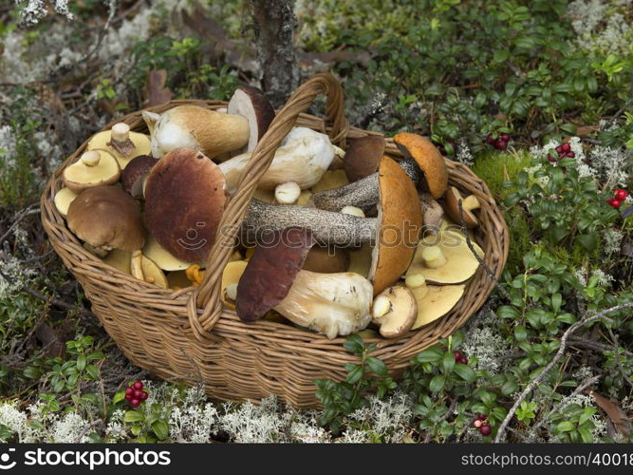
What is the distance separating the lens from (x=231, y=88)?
152 inches

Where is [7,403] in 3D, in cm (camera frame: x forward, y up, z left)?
(261, -62, 116)

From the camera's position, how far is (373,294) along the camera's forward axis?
2.50 metres

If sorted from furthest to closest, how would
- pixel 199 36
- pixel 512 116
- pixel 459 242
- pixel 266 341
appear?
1. pixel 199 36
2. pixel 512 116
3. pixel 459 242
4. pixel 266 341

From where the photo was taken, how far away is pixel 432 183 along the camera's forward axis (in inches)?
112

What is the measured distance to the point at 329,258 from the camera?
261 centimetres

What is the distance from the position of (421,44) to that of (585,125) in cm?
97

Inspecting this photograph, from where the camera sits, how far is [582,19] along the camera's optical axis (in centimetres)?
417

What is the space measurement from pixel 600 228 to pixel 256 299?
161cm

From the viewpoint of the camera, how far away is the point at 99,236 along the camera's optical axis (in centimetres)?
256

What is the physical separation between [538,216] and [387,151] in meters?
0.72

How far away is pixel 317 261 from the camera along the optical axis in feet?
8.50

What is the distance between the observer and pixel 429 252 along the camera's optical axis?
265cm

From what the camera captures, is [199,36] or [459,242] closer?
[459,242]

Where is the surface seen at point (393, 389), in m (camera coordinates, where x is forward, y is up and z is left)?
(2.64, -0.58, -0.29)

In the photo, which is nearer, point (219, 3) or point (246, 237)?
point (246, 237)

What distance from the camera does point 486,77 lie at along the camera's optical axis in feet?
12.2

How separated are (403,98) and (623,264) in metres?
1.37

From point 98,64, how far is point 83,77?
15 centimetres

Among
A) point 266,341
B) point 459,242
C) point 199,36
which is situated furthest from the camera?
point 199,36

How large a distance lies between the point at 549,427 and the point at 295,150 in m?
1.38

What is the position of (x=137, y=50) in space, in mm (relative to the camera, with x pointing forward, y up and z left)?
(4158, 1112, 1070)

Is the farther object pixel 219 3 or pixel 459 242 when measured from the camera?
pixel 219 3
